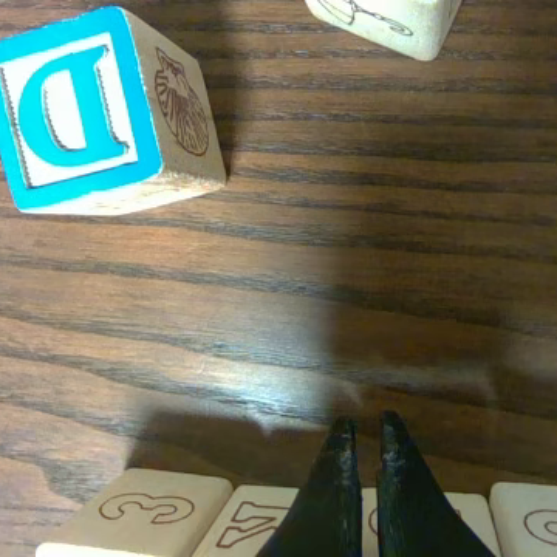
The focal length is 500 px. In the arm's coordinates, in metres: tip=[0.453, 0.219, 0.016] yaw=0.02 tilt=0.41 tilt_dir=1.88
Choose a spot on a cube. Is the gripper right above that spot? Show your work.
Cube: pixel (95, 90)
Where the gripper would land: (364, 422)
Error right in the picture ≈ -0.044 m
Error up in the picture ≈ 0.067 m
Picture right, in the arm's axes = (cos(yaw), sin(yaw)) = (cos(0.02), sin(0.02)) = (1.000, 0.020)
Picture up, in the arm's axes = (-sin(yaw), cos(yaw)) = (-0.020, 1.000)
Move = error right * picture right + error up * picture up = -0.044 * (1.000, 0.020) + 0.067 * (-0.020, 1.000) = (-0.045, 0.066) m
Target = tip + move = (0.453, 0.219) + (-0.045, 0.066) = (0.408, 0.285) m
Length of the move = sqrt((-0.045)^2 + 0.066^2) = 0.080 m
Lined up (within 0.02 m)? 0.080 >= 0.02, so no
